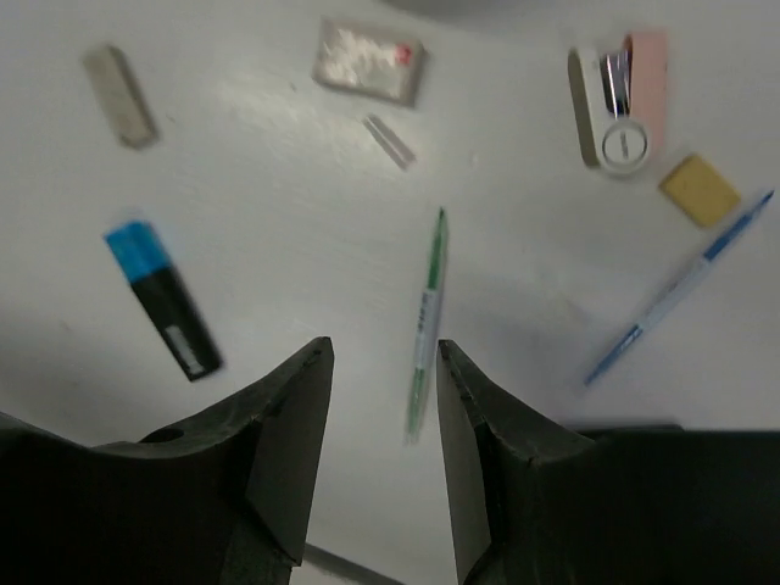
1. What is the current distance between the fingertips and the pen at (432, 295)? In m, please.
About 0.133 meters straight-line.
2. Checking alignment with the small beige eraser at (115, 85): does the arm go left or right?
Left for the small beige eraser at (115, 85).
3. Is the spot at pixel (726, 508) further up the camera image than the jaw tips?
No.
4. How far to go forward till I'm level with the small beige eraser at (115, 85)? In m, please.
I'd say 0.180 meters.
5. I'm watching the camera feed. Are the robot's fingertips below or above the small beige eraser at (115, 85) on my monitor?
In the picture, the robot's fingertips are below the small beige eraser at (115, 85).
